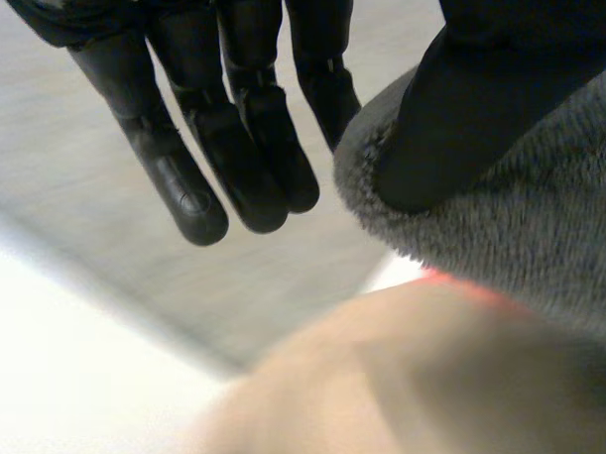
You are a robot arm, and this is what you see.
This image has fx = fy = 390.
Operator: What is the depth value of the surface at (x=174, y=111)? Measure in inches.
Robot: It's roughly 23.0 inches from the lens.
Operator: Depth estimate for the surface at (x=9, y=112), please. Measure in inches.
Robot: Depth: 22.4 inches.
Operator: Could you check if the surface at (x=293, y=231) is closer to the camera than 19 inches? Answer yes or no.
Robot: no
